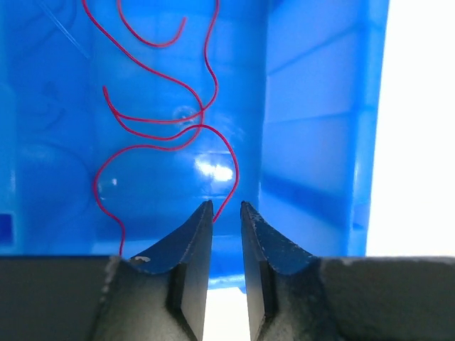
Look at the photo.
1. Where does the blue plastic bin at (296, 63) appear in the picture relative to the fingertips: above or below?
above
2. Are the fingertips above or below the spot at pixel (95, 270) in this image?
above
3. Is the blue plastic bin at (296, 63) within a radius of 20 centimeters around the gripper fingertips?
yes
